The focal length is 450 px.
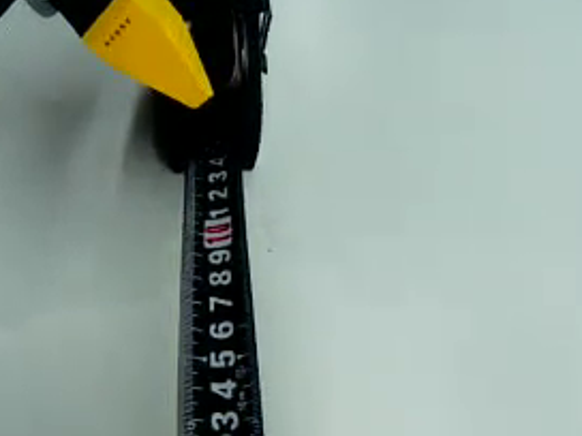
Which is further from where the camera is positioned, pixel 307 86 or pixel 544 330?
pixel 307 86

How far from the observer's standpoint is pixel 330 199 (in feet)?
0.629

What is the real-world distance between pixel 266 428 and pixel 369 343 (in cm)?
4.6

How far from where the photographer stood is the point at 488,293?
166mm

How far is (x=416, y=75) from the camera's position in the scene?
25.7cm

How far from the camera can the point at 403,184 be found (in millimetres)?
199

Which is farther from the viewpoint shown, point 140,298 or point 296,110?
point 296,110

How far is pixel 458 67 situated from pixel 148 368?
0.250m

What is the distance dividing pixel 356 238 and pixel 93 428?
120 millimetres

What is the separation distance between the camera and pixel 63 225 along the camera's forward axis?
0.589 ft

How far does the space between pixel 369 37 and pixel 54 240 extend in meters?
0.228

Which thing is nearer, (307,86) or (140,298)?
(140,298)

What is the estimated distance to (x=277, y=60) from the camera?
26.1cm

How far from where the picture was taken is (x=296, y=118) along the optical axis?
8.85 inches

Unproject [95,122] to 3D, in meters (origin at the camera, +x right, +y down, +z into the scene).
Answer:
(-0.102, -0.054, 0.224)

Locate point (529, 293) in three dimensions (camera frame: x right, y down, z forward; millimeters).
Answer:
(99, 27, 167)

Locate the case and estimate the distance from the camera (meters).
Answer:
(217,60), 0.163 meters

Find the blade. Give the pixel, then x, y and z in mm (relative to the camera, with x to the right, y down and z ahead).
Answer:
(221, 379), at (-20, 47, 126)

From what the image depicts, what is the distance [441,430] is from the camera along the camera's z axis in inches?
5.21
